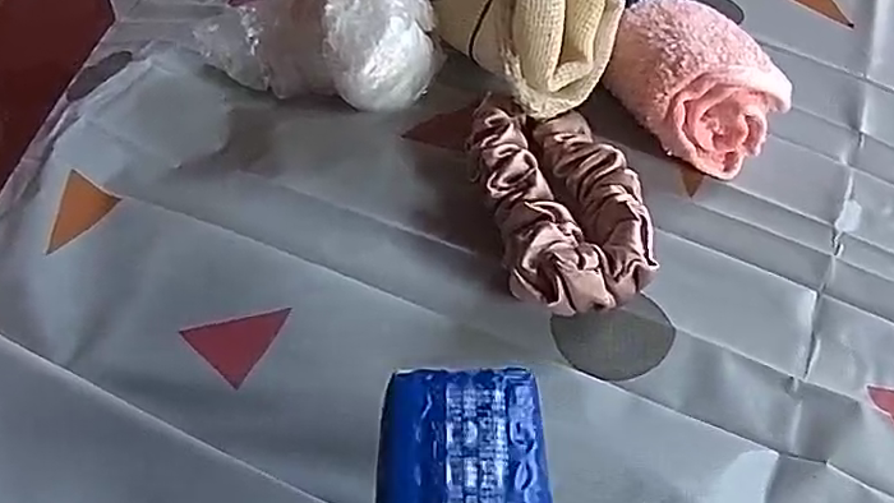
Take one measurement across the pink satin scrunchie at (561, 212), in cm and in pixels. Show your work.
Actual size ~ 4.0 cm
Edges: (493, 220), (637, 175)
Size in pixels = sqrt((637 - 493)**2 + (220 - 175)**2) = 151 px
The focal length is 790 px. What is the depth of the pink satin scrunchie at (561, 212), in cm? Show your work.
Depth = focal length * actual size / size in pixels = 790 * 4.0 / 151 = 20.9 cm
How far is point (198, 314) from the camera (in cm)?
19.6
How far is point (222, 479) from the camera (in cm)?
16.8
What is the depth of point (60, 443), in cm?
17.4
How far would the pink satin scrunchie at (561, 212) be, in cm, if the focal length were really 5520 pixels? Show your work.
Depth = focal length * actual size / size in pixels = 5520 * 4.0 / 151 = 146.2 cm
